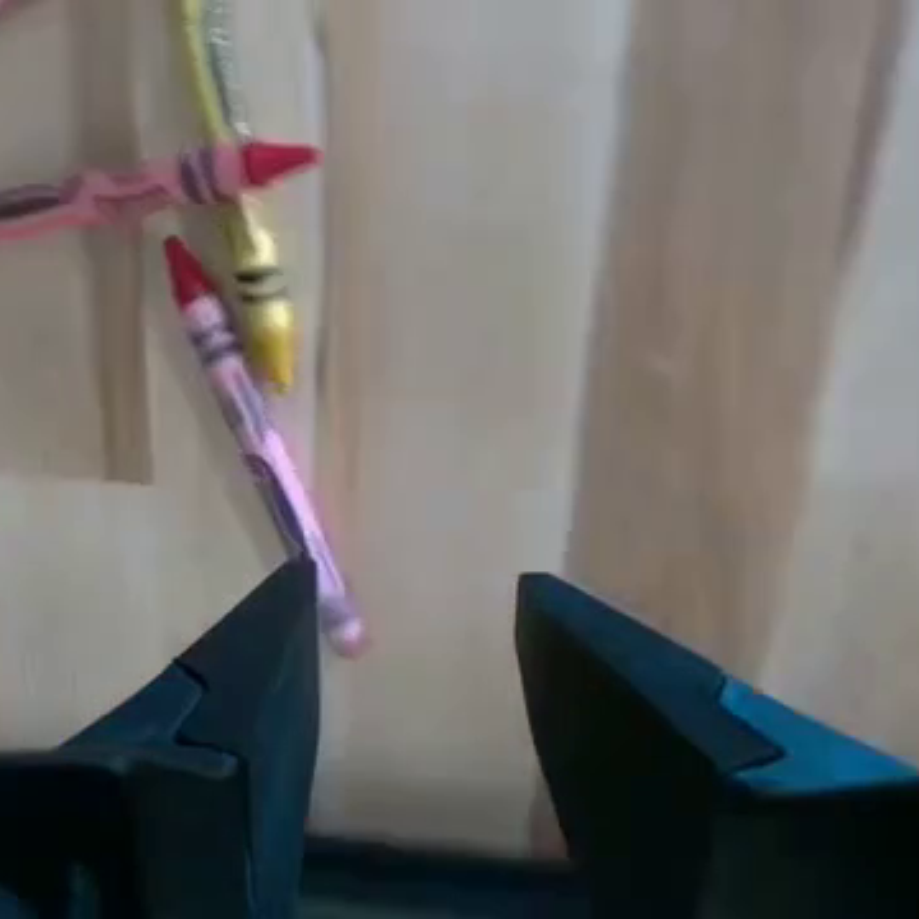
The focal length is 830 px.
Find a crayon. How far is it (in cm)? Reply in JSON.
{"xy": [218, 348], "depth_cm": 16.7}
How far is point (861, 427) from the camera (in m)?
0.155
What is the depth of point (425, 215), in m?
0.153
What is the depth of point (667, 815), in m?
0.067
